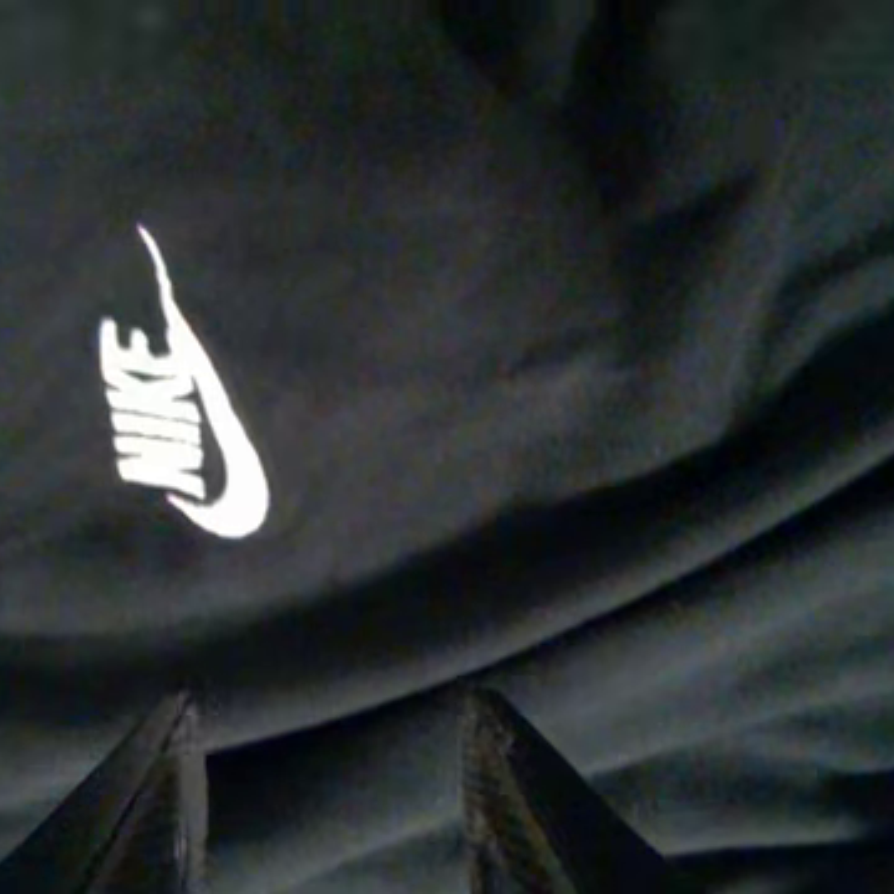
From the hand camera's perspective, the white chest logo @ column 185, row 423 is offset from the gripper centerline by 1.5 cm up.
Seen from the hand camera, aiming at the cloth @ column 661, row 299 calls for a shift up.
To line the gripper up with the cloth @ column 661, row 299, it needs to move 5.5 cm to the right.
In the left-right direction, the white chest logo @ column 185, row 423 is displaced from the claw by 2.6 cm to the left.
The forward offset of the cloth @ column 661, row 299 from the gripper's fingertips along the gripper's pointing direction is 6.4 cm.
